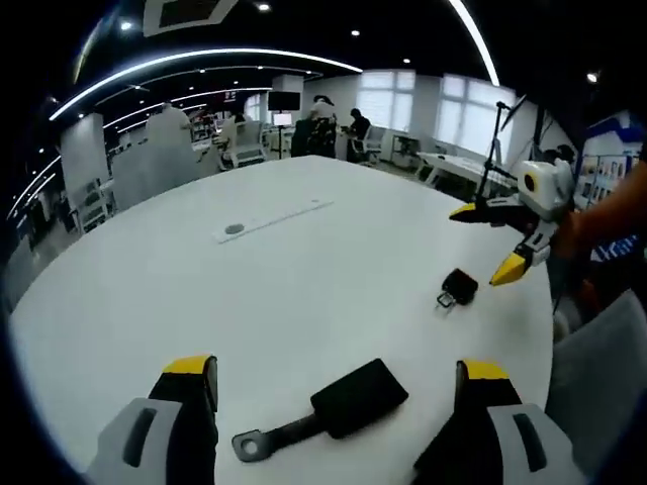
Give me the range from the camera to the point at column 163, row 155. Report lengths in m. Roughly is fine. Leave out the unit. 0.67
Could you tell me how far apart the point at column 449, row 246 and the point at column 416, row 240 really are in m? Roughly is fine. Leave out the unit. 0.08
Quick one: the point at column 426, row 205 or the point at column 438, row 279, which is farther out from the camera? point at column 426, row 205
